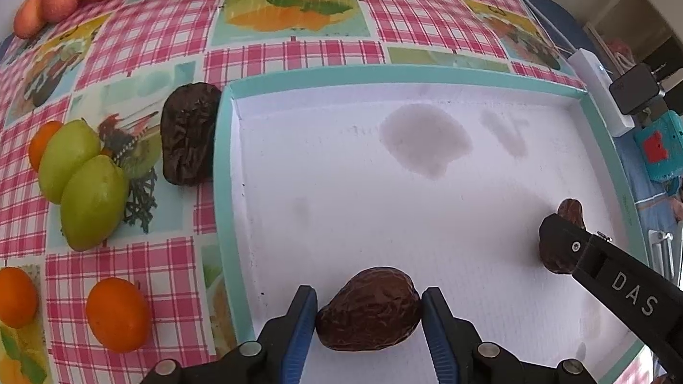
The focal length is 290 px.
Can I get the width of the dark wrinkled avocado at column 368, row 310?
0.044 m

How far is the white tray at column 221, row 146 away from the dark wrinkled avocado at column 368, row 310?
0.092 m

